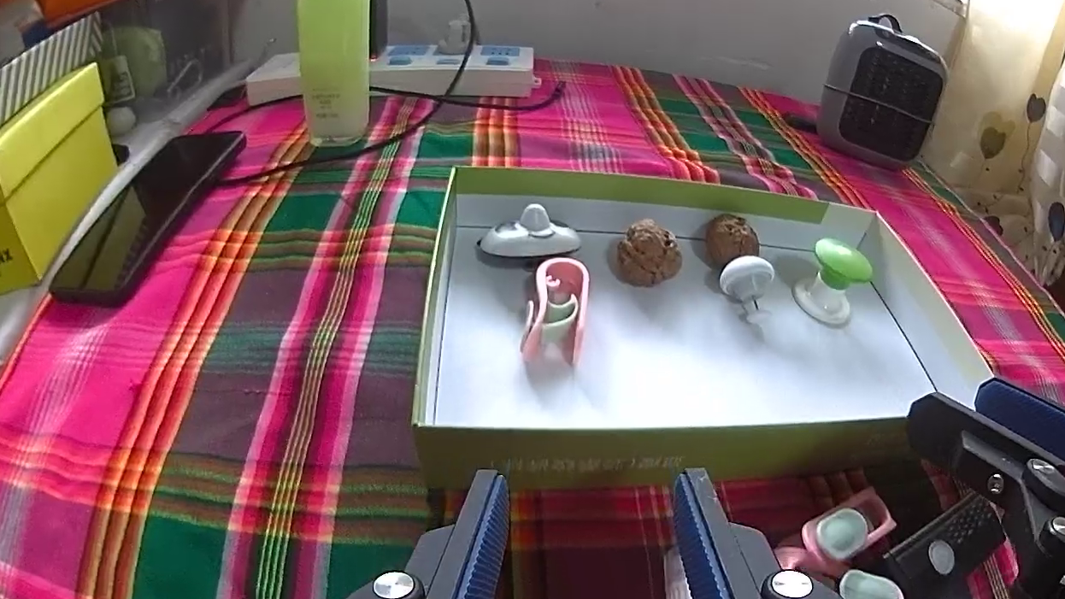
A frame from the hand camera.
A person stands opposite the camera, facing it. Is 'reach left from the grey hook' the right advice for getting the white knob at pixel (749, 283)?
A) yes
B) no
A) yes
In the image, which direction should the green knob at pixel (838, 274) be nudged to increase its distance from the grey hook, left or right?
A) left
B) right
B) right
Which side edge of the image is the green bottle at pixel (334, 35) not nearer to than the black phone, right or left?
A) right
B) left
B) left
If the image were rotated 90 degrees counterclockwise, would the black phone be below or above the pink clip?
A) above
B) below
B) below
